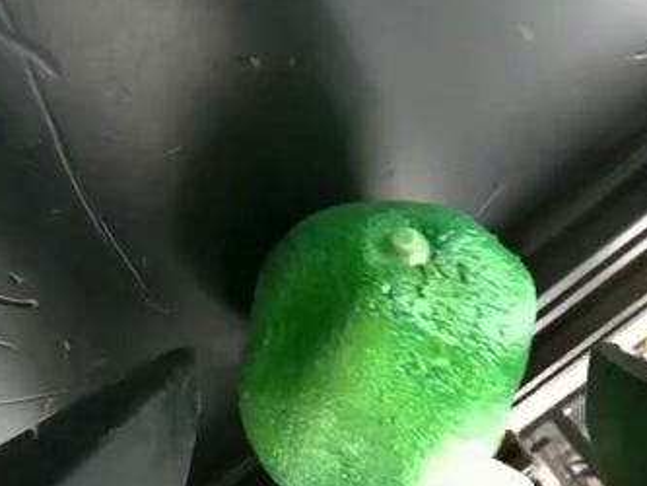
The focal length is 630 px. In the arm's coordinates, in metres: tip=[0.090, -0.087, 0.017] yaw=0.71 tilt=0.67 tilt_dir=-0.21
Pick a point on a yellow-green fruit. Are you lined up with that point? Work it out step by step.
Yellow-green fruit: pixel (395, 294)
Going straight down, the gripper lands at: (403, 380)
Offset right in the image ≈ 0.000 m
Offset up in the image ≈ 0.017 m
Image right, in the arm's axes = (cos(yaw), sin(yaw)) = (cos(0.71), sin(0.71)) = (0.758, 0.652)
Image up, in the arm's axes = (-sin(yaw), cos(yaw)) = (-0.652, 0.758)
Move = offset right * image right + offset up * image up = 0.000 * (0.758, 0.652) + 0.017 * (-0.652, 0.758) = (-0.011, 0.013) m
Target = tip + move = (0.090, -0.087) + (-0.011, 0.013) = (0.079, -0.074) m
Distance to move = sqrt((-0.011)^2 + 0.013^2) = 0.017 m
Lined up (within 0.02 m)? 0.017 < 0.02, so yes
